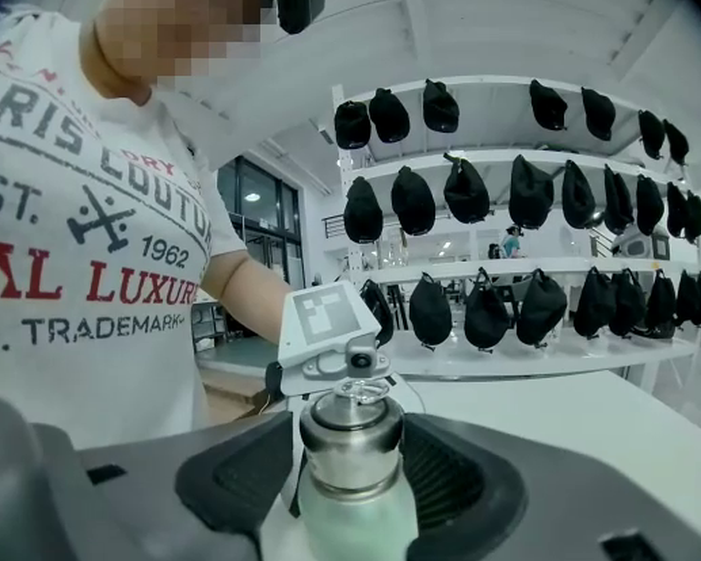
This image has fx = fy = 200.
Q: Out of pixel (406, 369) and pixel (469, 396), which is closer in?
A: pixel (469, 396)
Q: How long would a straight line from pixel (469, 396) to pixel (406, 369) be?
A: 0.464 metres
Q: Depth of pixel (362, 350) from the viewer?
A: 0.159 metres
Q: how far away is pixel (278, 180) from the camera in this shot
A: 5.731 metres
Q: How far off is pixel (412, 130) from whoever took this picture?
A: 1.042 metres
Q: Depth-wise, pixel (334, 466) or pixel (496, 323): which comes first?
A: pixel (334, 466)
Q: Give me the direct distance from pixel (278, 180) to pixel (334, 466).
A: 6.773 metres
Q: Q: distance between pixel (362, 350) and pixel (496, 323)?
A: 0.631 metres
